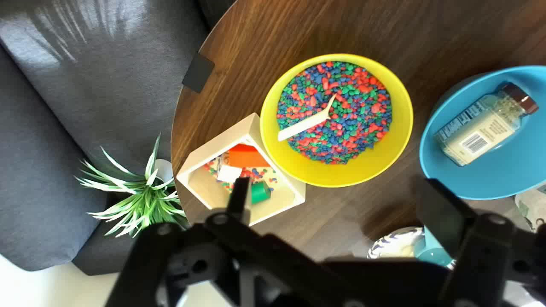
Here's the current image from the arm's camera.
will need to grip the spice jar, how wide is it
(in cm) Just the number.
5.6
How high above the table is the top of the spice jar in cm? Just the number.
5.0
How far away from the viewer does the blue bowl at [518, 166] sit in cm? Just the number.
40.4
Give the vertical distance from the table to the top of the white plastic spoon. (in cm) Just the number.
13.7
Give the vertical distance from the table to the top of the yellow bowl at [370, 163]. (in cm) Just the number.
6.3
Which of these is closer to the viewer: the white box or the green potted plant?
white box
